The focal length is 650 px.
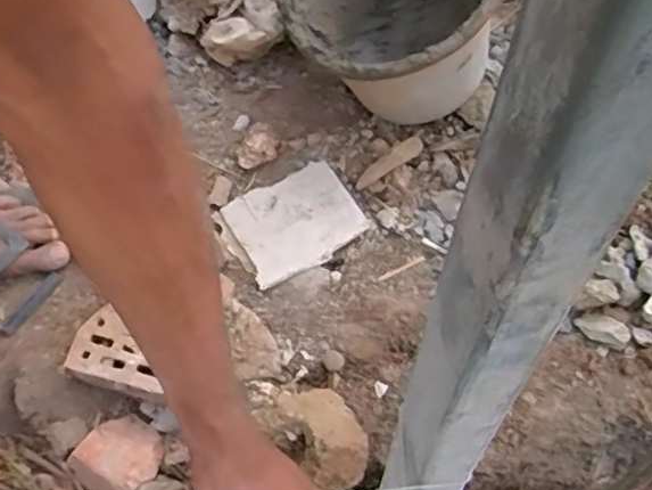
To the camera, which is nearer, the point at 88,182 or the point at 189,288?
the point at 88,182

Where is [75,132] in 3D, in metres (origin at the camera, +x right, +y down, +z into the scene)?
(-0.116, -0.052, 0.294)

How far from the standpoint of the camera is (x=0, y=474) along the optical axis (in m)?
0.664

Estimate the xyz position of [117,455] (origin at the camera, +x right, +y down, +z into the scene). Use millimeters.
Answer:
(-213, 215, 652)

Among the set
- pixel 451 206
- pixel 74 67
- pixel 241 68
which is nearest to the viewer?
pixel 74 67

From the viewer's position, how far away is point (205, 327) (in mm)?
371

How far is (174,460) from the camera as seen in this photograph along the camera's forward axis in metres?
0.656

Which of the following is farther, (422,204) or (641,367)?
(422,204)

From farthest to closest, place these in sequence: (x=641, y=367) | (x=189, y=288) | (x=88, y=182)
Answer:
(x=641, y=367) > (x=189, y=288) > (x=88, y=182)

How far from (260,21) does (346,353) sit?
1.418ft

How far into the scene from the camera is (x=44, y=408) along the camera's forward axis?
67.2cm

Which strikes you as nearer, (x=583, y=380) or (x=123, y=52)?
(x=123, y=52)

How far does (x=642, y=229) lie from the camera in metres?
0.708

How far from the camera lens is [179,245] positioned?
1.099ft

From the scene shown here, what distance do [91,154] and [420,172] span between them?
556 mm

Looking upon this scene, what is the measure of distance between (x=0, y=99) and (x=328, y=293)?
49.2 cm

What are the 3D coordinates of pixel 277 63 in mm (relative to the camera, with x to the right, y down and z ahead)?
(-67, -247, 881)

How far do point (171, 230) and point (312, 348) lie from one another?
40.7 cm

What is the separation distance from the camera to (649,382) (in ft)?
2.201

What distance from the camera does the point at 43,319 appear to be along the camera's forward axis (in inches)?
28.05

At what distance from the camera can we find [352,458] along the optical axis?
60.3 cm

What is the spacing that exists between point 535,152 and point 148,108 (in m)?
0.208

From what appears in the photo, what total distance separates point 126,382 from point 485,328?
54.8 centimetres
